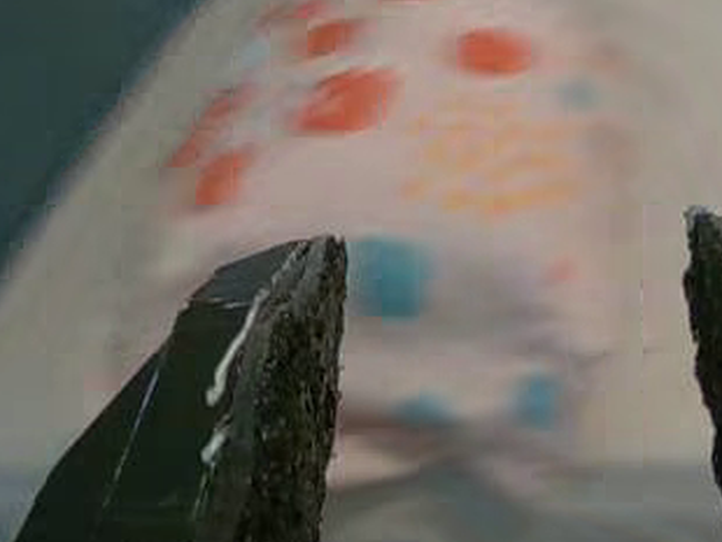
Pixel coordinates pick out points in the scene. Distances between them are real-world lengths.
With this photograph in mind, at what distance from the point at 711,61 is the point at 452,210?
1.479ft

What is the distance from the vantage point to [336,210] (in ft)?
1.868

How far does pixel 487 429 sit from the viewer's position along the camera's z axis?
52.4cm

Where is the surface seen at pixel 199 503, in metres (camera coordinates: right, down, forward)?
(-0.011, 0.016, 0.068)

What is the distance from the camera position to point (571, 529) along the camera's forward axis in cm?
57.8

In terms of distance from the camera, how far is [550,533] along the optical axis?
584 millimetres

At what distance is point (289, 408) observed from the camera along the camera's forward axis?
3.47 inches

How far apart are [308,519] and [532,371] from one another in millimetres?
438

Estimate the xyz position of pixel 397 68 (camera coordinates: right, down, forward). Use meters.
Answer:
(0.024, -0.139, 0.641)

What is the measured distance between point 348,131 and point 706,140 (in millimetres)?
355

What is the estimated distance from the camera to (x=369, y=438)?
564 millimetres

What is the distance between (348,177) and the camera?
0.579 m

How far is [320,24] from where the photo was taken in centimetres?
72.2

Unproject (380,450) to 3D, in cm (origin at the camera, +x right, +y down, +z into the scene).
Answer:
(1.2, 10.2, 56.4)

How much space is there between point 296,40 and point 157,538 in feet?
2.218

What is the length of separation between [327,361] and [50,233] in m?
0.884

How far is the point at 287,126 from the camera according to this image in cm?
61.9

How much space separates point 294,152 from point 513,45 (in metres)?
0.188
